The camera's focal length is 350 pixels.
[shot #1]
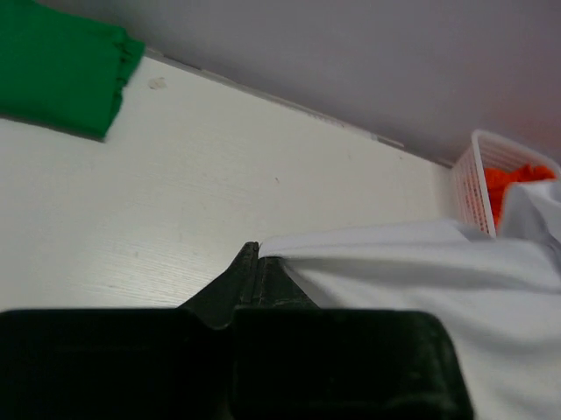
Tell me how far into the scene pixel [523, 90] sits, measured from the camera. 61 centimeters
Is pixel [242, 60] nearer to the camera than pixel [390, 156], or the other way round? pixel [242, 60]
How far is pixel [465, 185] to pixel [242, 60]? 51 centimeters
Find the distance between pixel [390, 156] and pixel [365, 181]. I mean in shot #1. 10 centimeters
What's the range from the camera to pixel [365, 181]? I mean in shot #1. 67 centimeters
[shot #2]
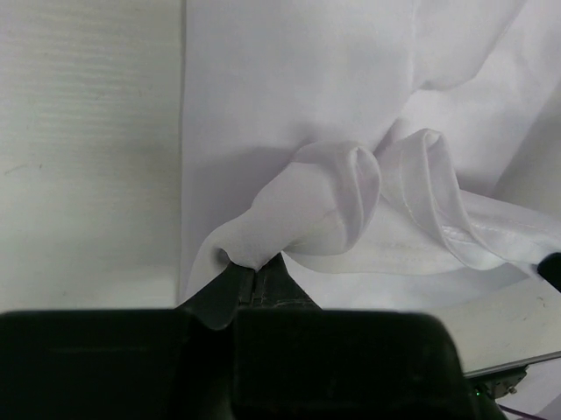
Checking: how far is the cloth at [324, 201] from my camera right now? 14 centimeters
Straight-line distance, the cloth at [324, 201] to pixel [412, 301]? 20 centimeters
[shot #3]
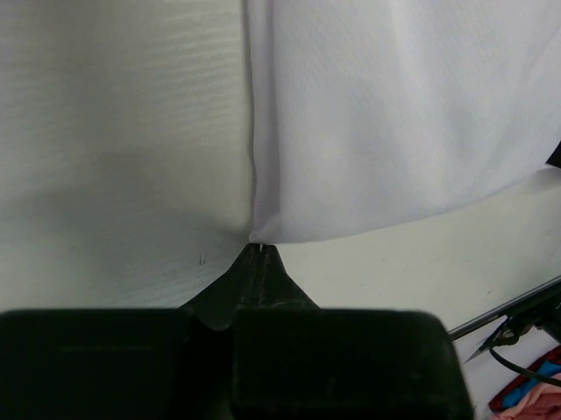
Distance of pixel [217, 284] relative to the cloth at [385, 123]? 9 centimeters
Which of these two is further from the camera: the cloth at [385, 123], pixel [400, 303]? pixel [400, 303]
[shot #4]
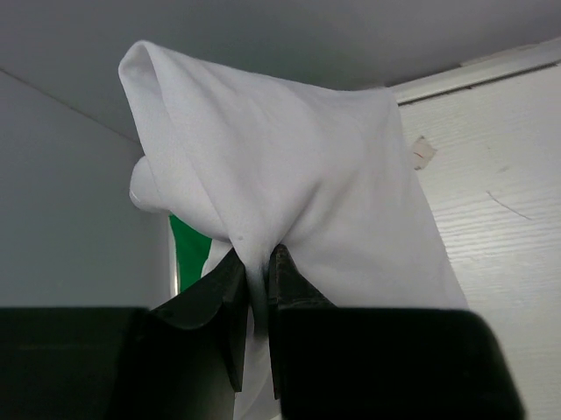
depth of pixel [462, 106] 31 centimeters
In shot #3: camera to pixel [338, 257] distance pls 19 centimeters
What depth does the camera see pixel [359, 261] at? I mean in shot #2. 18 centimeters
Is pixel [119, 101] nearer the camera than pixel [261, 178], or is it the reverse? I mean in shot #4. pixel [261, 178]
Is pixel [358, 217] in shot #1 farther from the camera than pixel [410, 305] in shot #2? yes
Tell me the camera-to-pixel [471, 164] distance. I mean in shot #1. 68 centimeters
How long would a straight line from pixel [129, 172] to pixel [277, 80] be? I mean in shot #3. 6 centimeters
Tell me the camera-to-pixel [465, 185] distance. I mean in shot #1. 70 centimeters
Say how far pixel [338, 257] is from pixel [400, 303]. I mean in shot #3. 10 centimeters
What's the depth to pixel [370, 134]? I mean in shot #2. 19 centimeters
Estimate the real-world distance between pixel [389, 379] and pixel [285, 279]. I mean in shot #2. 7 centimeters
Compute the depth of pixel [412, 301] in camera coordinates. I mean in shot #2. 30 centimeters
